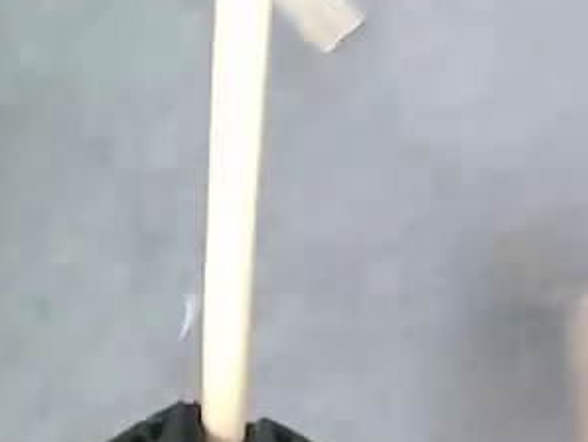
The distance separating the surface at (567, 265) and the surface at (285, 93) is roughly 0.093 m.
The camera sees the surface at (492, 0) at a depth of 0.247 m.
The surface at (567, 265) appears at a camera distance of 0.253 m.
In the real scene, the surface at (464, 101) and the surface at (318, 83) are separated by 0.041 m, point to point.
The distance of the surface at (360, 72) from the surface at (56, 83) is about 0.080 m.
The photo places the surface at (285, 93) at a depth of 0.242 m.
